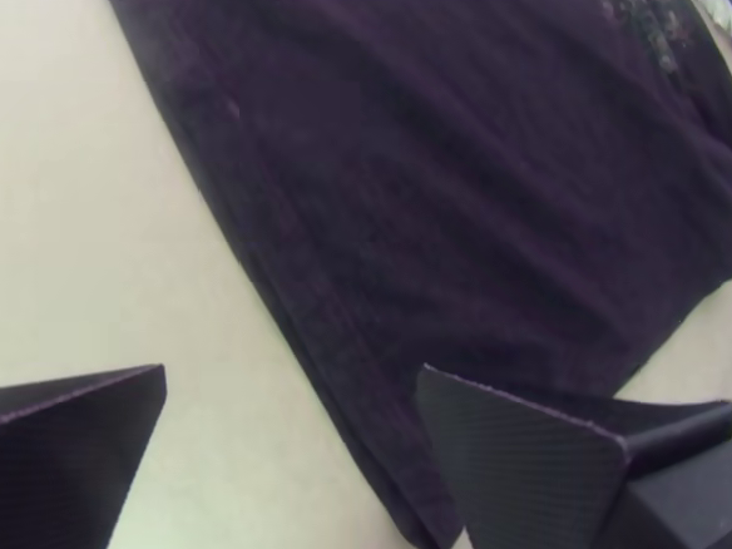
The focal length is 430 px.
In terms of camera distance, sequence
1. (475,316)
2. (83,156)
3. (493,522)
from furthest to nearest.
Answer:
(475,316) → (83,156) → (493,522)

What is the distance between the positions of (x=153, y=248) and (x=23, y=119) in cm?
11.3

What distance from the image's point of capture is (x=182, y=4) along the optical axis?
19.7 centimetres

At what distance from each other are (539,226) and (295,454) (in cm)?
19.3

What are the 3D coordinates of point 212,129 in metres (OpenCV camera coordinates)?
(-0.076, -0.074, 0.201)

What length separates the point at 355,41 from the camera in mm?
222

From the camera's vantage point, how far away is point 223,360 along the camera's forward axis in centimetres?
20.2

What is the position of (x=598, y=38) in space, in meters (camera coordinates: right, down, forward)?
(0.203, -0.189, 0.282)

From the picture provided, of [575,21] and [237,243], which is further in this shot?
[575,21]

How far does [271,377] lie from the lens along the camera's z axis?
0.208 metres

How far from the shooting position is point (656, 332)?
283mm

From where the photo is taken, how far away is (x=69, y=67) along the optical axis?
179 millimetres

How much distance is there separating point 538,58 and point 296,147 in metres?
0.186

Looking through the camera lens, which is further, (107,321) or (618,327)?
(618,327)

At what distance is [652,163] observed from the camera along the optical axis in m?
0.294

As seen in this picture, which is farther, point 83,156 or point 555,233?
point 555,233

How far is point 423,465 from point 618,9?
1.369 feet

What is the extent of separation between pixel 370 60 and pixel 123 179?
0.489 feet

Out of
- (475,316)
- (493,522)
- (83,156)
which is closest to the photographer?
(493,522)

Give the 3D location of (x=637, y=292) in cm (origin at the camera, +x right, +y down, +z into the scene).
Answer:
(20.6, 1.4, 27.9)

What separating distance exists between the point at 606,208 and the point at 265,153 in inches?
9.17

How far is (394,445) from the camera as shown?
8.84 inches

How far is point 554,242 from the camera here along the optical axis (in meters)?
0.256
